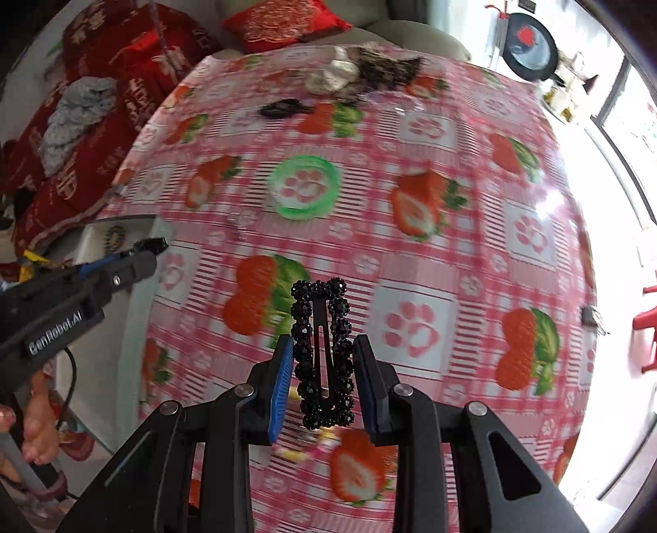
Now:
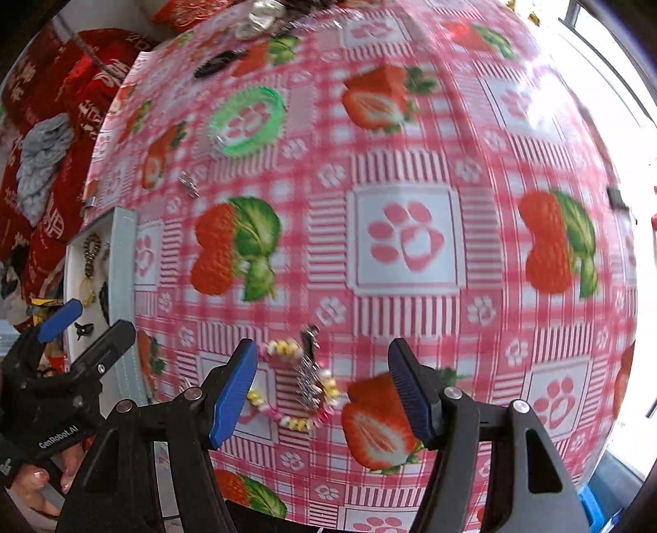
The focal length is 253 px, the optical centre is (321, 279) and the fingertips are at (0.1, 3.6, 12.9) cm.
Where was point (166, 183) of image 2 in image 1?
[211, 212]
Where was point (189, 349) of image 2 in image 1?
[202, 371]
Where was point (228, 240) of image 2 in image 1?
[264, 291]
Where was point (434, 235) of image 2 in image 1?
[433, 333]
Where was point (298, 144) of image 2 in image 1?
[343, 227]
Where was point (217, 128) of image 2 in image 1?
[273, 181]
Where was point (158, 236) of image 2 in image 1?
[193, 260]
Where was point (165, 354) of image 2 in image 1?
[174, 369]
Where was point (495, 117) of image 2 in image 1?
[504, 242]
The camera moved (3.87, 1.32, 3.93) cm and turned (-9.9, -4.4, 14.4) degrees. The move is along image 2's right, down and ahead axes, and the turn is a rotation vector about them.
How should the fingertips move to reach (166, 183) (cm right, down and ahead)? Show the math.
Match in image 1: (211, 212)
Lens distortion: too large to triangulate
Depth: about 21.9 cm
Right of the camera: about -16.7 cm
Down from the camera: about -10.3 cm
Offset = (right, down, depth) - fingertips = (-16.7, -10.3, 21.9) - (0.1, 3.6, 12.9) = (-16.8, -13.9, 9.0) cm
Between the fingers? no
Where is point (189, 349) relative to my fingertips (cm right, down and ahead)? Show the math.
Match in image 1: (202, 371)
Lens distortion: too large to triangulate
Depth: about 19.3 cm
Right of the camera: about -11.5 cm
Down from the camera: about 6.0 cm
Offset = (right, down, depth) - fingertips = (-11.5, 6.0, 19.3) - (0.1, 3.6, 12.9) = (-11.6, 2.4, 6.4) cm
Between the fingers? no
